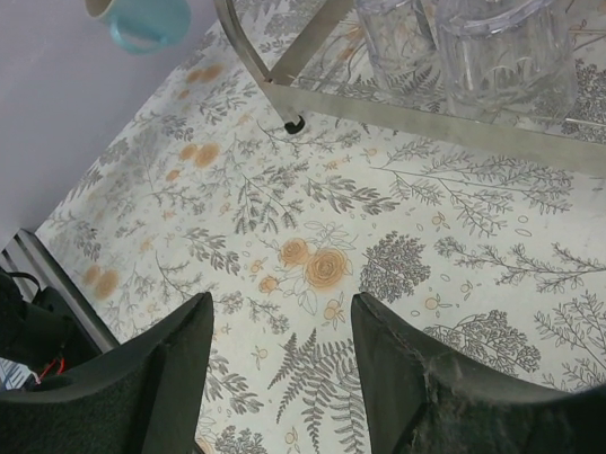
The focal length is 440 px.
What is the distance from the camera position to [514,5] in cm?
25.5

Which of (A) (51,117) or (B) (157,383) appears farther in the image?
(A) (51,117)

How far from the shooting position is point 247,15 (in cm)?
72.2

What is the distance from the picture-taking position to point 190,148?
1.935 feet

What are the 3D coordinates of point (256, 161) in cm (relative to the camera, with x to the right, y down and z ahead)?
(-5.3, -7.5, 50.9)

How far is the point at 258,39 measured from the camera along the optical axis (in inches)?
25.95

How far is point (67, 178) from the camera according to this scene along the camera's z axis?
726 mm

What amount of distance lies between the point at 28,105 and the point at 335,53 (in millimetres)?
467

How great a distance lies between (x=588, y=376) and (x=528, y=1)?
21.5cm

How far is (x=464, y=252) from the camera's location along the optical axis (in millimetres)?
334

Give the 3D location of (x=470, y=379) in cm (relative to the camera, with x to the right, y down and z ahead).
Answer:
(2.9, 2.6, 7.6)

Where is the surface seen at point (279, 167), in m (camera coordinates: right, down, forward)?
(-0.026, -0.065, 0.484)

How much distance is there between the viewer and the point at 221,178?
1.712ft

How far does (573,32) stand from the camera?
0.399 meters

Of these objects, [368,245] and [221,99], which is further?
[221,99]

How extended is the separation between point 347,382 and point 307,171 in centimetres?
22.2

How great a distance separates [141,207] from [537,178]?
451 millimetres

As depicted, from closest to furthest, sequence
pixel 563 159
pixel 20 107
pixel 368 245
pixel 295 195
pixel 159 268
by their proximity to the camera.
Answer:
1. pixel 563 159
2. pixel 368 245
3. pixel 295 195
4. pixel 159 268
5. pixel 20 107

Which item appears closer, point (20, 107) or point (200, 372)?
point (200, 372)

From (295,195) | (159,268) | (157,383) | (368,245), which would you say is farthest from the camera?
(159,268)

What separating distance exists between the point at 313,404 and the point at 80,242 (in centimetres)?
43.1

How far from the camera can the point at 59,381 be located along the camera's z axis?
0.074m

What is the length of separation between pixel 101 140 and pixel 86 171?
7.1cm
